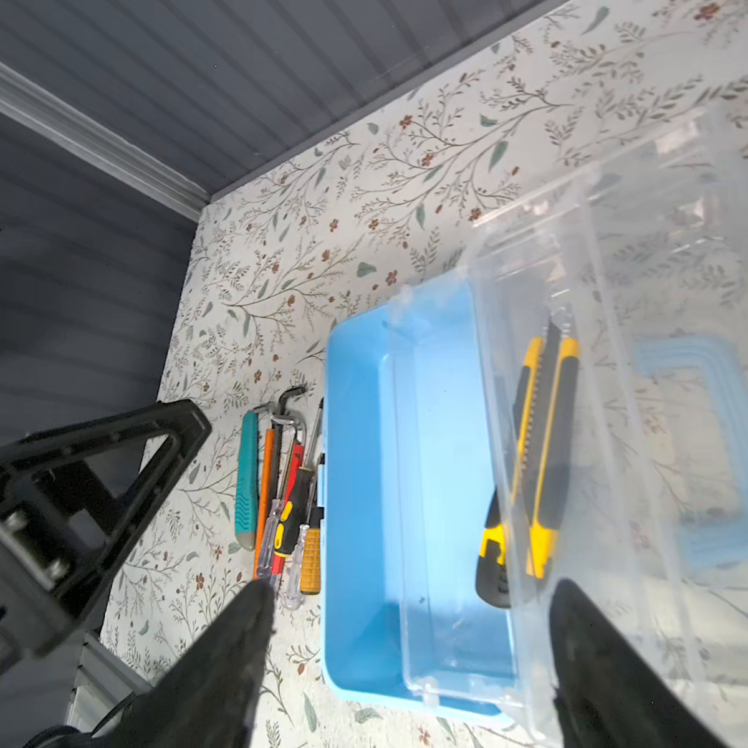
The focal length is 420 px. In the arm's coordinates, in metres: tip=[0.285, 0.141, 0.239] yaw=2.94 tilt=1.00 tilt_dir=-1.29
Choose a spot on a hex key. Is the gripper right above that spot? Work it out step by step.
Hex key: pixel (288, 396)
Spot straight below the gripper: (617, 560)
Error right in the image ≈ -0.341 m
Error up in the image ≈ 0.166 m
Image right, in the arm's axes = (cos(yaw), sin(yaw)) = (cos(2.94), sin(2.94)) = (-0.980, 0.200)
Image up, in the arm's axes = (-sin(yaw), cos(yaw)) = (-0.200, -0.980)
Move = error right × image right + error up × image up = -0.341 × (-0.980, 0.200) + 0.166 × (-0.200, -0.980) = (0.301, -0.231) m
Target = tip + move = (0.285, 0.141) + (0.301, -0.231) = (0.586, -0.090) m
Length of the move = √(0.301² + (-0.231)²) = 0.379 m
Lined up (within 0.02 m)? 0.379 ≥ 0.02, so no
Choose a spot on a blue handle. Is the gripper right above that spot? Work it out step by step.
Blue handle: pixel (721, 446)
Spot straight below the gripper: (617, 560)
Error right in the image ≈ 0.069 m
Error up in the image ≈ 0.061 m
Image right, in the arm's axes = (cos(yaw), sin(yaw)) = (cos(2.94), sin(2.94)) = (-0.980, 0.200)
Image up, in the arm's axes = (-sin(yaw), cos(yaw)) = (-0.200, -0.980)
Move = error right × image right + error up × image up = 0.069 × (-0.980, 0.200) + 0.061 × (-0.200, -0.980) = (-0.080, -0.046) m
Target = tip + move = (0.285, 0.141) + (-0.080, -0.046) = (0.205, 0.095) m
Length of the move = √((-0.080)² + (-0.046)²) = 0.092 m
Lined up (within 0.02 m)? 0.092 ≥ 0.02, so no
